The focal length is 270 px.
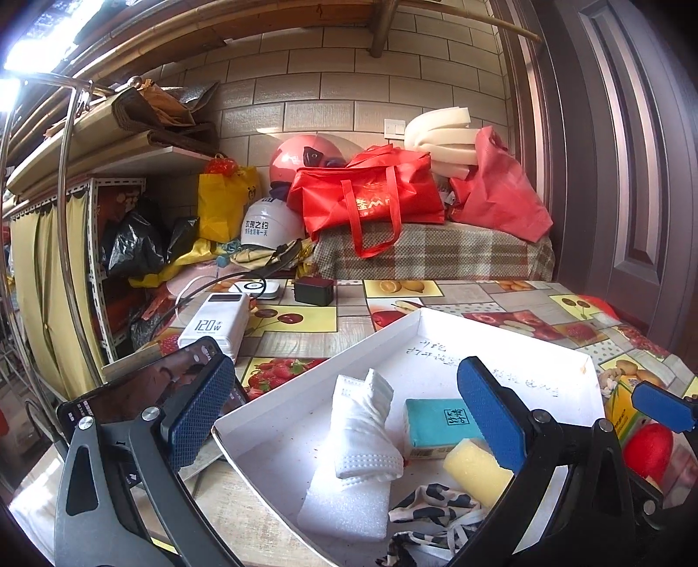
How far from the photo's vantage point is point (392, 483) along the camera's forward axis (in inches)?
5.78

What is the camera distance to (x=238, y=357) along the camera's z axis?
0.300m

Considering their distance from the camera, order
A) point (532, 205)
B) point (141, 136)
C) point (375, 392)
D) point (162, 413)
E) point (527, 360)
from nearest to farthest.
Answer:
point (162, 413) → point (375, 392) → point (527, 360) → point (141, 136) → point (532, 205)

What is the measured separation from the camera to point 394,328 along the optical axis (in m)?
0.310

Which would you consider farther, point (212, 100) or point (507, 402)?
point (212, 100)

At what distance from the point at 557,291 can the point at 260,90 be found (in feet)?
4.005

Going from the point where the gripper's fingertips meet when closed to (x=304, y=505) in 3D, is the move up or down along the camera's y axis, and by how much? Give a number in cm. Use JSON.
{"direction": "down", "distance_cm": 9.0}

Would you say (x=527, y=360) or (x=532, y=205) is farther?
(x=532, y=205)

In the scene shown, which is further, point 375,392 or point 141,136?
point 141,136

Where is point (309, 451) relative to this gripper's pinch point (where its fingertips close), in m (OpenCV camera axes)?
(-0.027, 0.090, 0.044)

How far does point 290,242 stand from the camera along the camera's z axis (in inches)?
31.22

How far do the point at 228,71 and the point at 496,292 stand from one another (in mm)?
1276

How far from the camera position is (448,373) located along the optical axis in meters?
0.273

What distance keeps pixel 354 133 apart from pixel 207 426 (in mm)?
1036

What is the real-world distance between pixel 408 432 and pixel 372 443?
54mm

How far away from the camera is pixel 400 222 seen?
2.020 ft

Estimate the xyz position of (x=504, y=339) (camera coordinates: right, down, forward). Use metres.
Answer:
(0.195, 0.066, 0.283)

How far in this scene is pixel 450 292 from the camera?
20.70 inches

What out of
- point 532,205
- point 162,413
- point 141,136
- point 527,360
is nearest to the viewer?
point 162,413

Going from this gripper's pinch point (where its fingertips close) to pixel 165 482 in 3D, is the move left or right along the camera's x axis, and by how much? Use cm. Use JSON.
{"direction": "left", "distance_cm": 4.1}

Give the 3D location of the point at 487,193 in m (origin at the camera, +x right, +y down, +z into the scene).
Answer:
(0.387, -0.251, 0.629)

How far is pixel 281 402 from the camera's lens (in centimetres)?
19.2

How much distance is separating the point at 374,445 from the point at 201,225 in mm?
829

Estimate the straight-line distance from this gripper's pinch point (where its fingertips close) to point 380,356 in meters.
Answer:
0.172

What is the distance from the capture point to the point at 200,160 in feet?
2.277

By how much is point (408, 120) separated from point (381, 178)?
0.458 meters

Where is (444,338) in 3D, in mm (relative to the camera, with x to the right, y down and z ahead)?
(131, 69, 335)
